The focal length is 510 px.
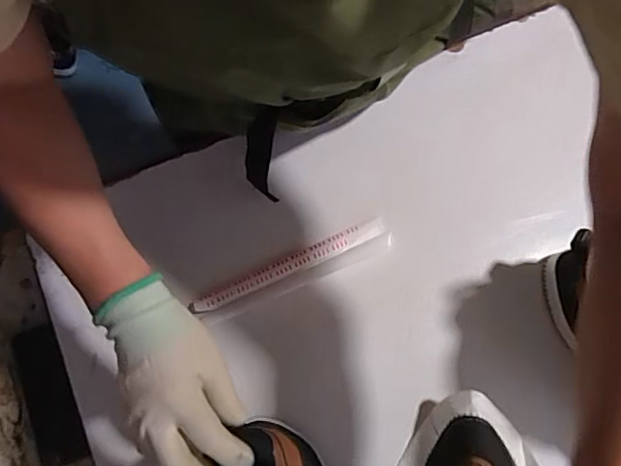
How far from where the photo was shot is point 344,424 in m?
0.507

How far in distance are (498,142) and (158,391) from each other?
46.9cm

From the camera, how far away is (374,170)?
582 millimetres

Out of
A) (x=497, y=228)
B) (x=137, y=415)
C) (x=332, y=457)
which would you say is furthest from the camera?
(x=497, y=228)

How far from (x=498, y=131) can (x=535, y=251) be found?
0.509 ft

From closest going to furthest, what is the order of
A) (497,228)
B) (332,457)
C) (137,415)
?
1. (137,415)
2. (332,457)
3. (497,228)

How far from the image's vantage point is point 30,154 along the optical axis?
33.7 centimetres

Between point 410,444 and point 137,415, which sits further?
point 410,444

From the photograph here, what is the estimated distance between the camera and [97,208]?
367mm

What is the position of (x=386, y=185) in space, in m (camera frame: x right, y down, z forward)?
(0.086, -0.054, 0.575)

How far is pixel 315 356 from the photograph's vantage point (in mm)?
523

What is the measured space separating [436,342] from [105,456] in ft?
1.153

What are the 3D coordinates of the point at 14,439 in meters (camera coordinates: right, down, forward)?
(-0.332, 0.231, 0.570)

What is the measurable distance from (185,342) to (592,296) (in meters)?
0.261

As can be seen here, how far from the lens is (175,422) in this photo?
1.111ft

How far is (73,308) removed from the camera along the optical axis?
530 millimetres

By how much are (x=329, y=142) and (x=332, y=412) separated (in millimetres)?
295

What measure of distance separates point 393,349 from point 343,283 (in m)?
0.085

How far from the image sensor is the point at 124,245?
1.226 feet

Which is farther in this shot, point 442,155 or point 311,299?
point 442,155

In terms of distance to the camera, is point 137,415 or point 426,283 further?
point 426,283

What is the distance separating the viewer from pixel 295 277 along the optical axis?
53.6 centimetres

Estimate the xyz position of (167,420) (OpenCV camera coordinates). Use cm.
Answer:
(-9.5, 12.4, 33.7)
